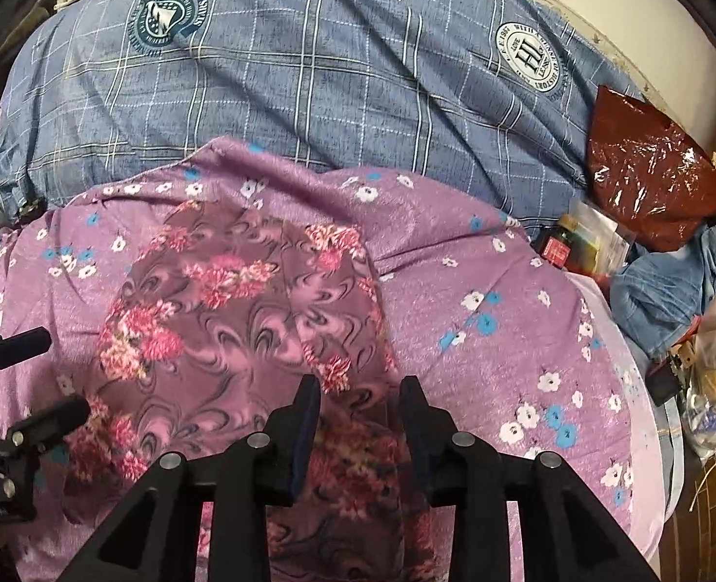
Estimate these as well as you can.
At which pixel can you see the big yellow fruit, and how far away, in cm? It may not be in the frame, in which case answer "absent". absent
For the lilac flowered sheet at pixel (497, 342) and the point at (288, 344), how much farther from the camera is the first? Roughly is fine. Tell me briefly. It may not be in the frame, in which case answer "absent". The gap is 7 centimetres.
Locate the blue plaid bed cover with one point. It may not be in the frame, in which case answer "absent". (326, 84)
